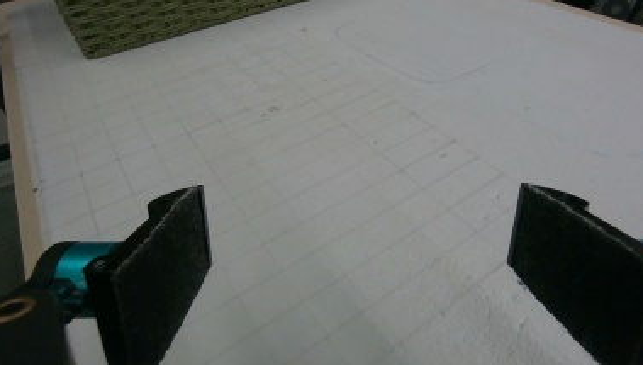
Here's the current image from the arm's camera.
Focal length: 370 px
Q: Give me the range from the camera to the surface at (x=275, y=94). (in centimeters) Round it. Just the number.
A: 29
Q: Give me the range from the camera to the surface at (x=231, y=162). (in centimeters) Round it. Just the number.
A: 24
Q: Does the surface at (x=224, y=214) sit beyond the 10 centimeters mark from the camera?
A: Yes.
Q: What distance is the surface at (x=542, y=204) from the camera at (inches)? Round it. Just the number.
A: 3
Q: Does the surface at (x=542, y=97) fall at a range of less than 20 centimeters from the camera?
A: No.
